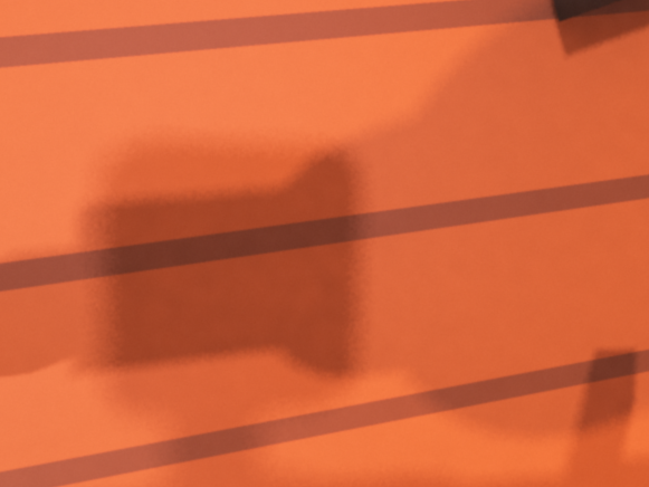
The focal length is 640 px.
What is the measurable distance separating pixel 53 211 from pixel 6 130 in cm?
1.3

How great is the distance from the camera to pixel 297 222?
98 millimetres

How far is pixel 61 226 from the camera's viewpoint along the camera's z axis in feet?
0.304

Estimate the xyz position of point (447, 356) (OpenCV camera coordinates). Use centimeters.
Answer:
(2.0, 1.9, 10.5)

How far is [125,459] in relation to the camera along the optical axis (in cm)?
9.9

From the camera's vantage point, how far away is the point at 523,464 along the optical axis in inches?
4.35

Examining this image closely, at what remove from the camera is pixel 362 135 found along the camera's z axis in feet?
0.321

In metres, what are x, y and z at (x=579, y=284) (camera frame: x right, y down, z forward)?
(0.043, 0.007, 0.107)

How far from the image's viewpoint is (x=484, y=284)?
0.343 feet

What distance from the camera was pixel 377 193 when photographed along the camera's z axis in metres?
0.099

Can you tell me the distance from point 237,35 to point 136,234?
32 millimetres

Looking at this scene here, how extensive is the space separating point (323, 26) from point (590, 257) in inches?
2.29

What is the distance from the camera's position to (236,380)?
10.0cm

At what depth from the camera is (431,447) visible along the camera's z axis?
4.22 inches

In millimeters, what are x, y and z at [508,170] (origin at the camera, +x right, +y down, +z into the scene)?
(30, -12, 102)
